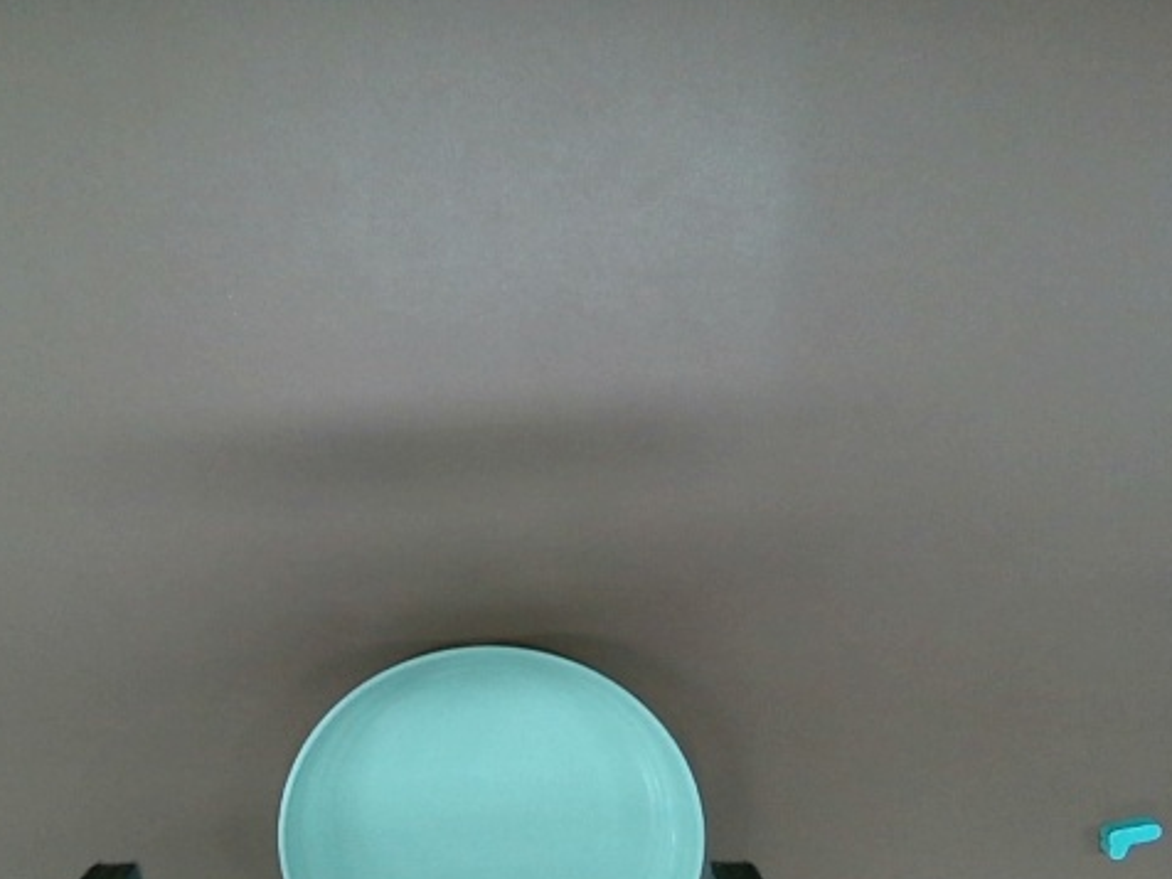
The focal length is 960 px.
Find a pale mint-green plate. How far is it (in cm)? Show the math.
Position in the image: (493, 818)
Endpoints: (279, 837), (702, 837)
Size in pixels = 702 - 279 = 423 px
Actual size ~ 19.7 cm
Distance from the camera = focal length * actual size / size in pixels = 960 * 19.7 / 423 = 44.7 cm
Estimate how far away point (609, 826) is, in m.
0.461
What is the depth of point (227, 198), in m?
0.406
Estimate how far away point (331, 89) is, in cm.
39.6
